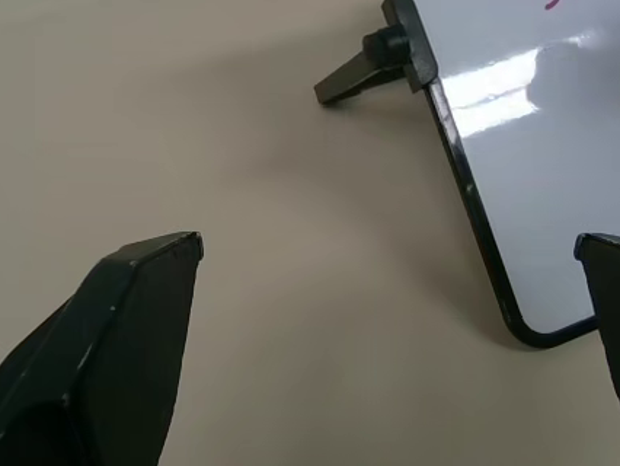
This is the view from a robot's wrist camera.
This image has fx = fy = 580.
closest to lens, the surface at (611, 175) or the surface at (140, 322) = surface at (140, 322)
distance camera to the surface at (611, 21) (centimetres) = 19.5
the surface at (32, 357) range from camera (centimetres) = 6.5
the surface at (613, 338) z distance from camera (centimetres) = 9.0
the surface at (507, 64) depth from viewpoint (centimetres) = 18.9
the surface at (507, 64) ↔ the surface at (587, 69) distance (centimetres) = 3.0
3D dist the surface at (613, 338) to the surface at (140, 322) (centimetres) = 7.2
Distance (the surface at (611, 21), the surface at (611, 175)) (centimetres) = 5.6
